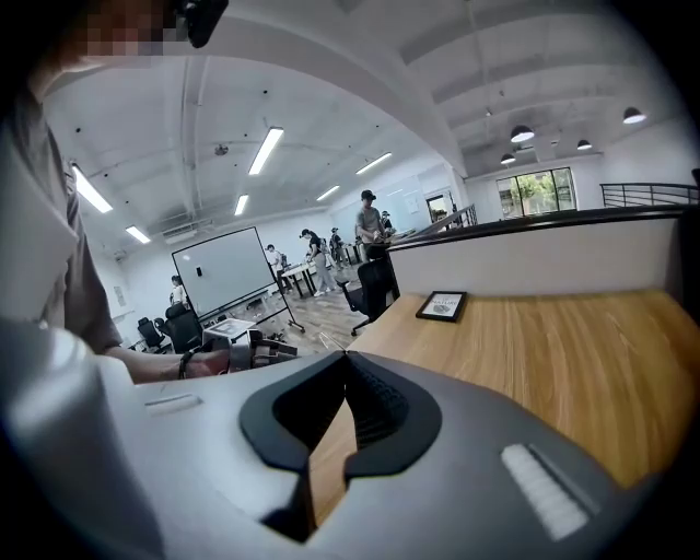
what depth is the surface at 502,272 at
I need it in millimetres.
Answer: 489 mm.
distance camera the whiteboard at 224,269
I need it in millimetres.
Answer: 1988 mm.
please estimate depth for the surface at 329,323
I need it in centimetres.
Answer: 251.2 cm.
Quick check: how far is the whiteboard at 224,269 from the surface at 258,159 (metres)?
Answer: 1.862 m.
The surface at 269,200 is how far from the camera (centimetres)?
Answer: 553.8 cm.
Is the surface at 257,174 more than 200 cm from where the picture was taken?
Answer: Yes.
